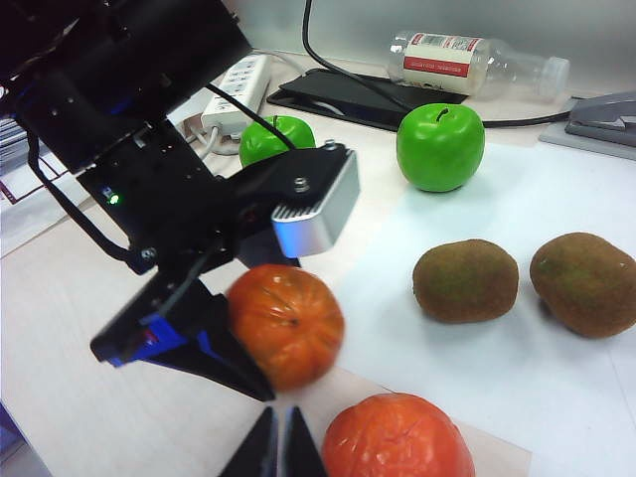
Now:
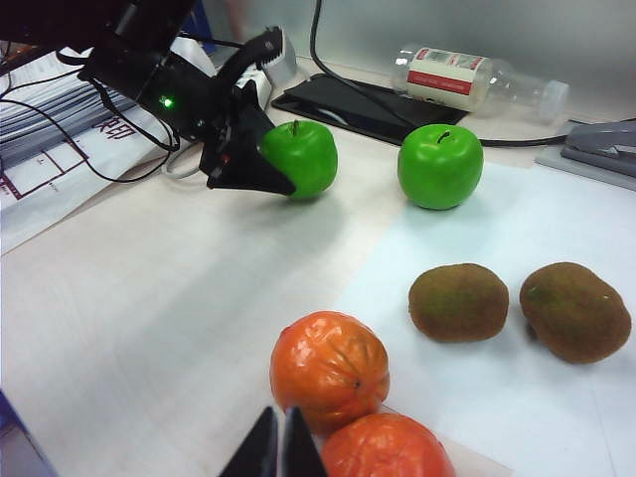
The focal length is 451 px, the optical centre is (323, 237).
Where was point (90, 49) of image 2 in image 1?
moved
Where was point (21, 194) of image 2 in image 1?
[16, 198]
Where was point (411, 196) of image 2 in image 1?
[412, 179]
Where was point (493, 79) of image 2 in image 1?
[491, 60]
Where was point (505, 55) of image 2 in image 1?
[502, 35]
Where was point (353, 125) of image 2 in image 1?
[350, 115]
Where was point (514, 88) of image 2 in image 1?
[513, 68]
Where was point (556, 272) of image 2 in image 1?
[567, 242]
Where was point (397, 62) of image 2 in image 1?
[392, 49]
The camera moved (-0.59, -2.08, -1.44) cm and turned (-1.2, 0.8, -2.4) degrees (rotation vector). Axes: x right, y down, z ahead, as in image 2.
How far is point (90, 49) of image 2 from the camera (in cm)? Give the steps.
In image 1: it moved, so can't triangulate
Estimated depth ≈ 35.1 cm
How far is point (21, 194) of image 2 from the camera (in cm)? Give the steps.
In image 1: (16, 198)
Lens distortion: small
With the camera's turn undone = (16, 198) rotated by (1.2, -0.8, 2.4) degrees = (8, 175)
Parallax in y = 175 - 194 = -19 px
Pixels from centre = 175 - 237 = -62 px
Depth = (focal length * move down - pixels from centre * move ahead) / parallax = (451 * (-2.08) - (-62) * (-1.44)) / (-19) = (-938.08 - 89.28) / (-19) = -1027.36 / (-19) = 54.1 cm
